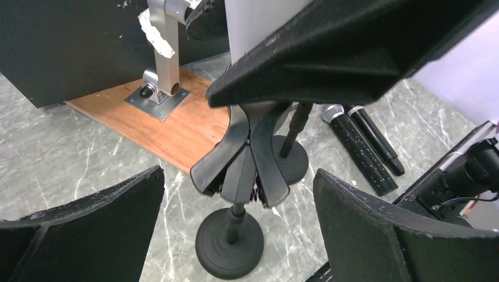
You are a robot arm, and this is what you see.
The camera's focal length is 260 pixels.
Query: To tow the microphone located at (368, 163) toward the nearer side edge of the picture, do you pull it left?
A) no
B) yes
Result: A
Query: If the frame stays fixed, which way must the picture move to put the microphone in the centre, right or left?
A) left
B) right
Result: A
